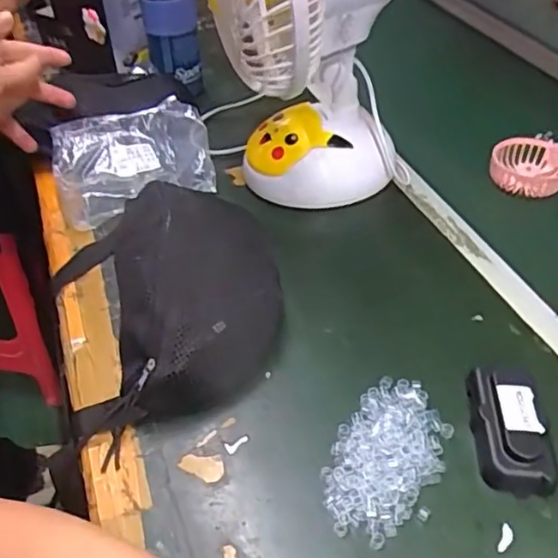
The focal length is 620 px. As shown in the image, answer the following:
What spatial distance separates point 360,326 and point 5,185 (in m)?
0.606

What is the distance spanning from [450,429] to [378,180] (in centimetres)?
32.3

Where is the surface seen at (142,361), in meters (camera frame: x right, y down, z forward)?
(-0.108, 0.065, 0.477)

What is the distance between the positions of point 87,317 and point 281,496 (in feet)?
0.840

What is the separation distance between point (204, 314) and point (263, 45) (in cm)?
24.3

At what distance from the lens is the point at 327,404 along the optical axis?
50.9 centimetres

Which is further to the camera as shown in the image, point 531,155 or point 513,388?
point 531,155

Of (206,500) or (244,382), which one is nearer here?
(206,500)

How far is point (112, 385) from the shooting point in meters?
0.499

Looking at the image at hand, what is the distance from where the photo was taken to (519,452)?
0.444 m

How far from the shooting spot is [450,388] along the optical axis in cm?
52.3

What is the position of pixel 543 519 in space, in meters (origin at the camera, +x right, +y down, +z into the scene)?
(0.183, 0.167, 0.436)

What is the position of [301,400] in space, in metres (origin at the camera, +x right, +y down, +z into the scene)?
(0.018, 0.101, 0.507)

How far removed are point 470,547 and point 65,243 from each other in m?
0.482

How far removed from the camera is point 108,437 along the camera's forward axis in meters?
0.471

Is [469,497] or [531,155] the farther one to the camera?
[531,155]

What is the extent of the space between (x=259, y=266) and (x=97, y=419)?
193 mm

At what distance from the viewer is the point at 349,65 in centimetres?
66.9

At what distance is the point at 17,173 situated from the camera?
866 millimetres

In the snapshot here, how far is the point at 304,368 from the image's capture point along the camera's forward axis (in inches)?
20.74

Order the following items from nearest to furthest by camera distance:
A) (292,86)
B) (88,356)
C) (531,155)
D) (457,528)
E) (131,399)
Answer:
(457,528)
(131,399)
(88,356)
(292,86)
(531,155)

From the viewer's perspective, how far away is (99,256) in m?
0.631

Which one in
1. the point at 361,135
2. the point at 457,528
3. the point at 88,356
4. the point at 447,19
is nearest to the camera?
the point at 457,528
